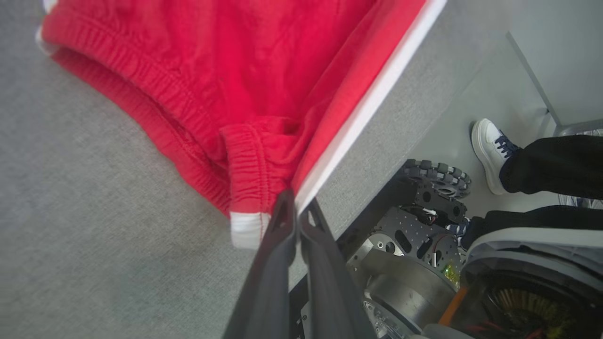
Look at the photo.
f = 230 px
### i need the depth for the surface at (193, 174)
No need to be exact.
14 centimeters

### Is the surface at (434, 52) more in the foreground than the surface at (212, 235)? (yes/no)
No

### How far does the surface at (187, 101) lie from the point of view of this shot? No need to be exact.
13 centimeters

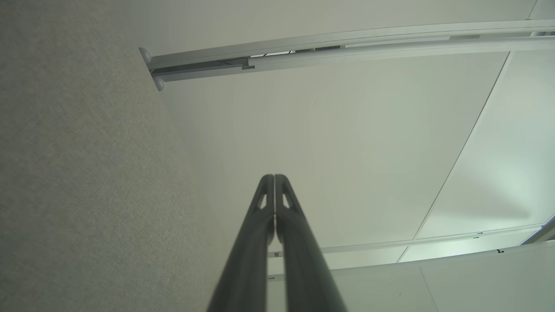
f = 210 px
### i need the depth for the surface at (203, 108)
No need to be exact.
63 centimeters

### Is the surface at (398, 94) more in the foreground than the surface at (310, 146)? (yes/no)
Yes

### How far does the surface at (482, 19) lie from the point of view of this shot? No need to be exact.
47 centimeters

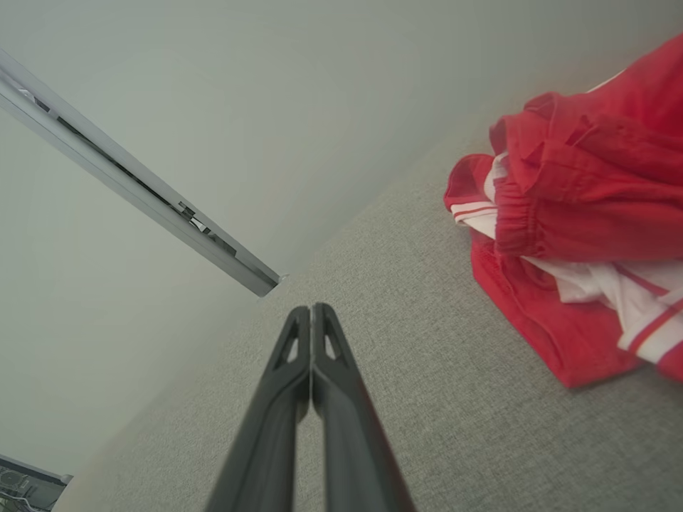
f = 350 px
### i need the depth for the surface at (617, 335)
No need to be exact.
15 centimeters

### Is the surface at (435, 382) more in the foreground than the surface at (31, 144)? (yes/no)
Yes

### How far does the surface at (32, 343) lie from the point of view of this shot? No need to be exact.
68 centimeters

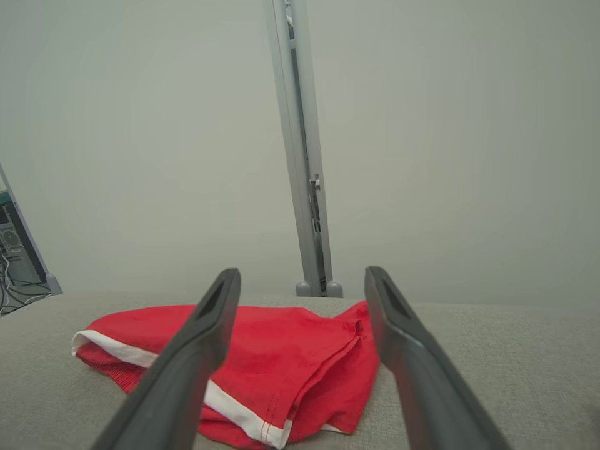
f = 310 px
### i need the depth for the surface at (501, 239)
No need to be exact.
56 centimeters

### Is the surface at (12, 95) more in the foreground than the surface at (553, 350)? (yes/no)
No

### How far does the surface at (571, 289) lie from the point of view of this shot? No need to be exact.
54 centimeters

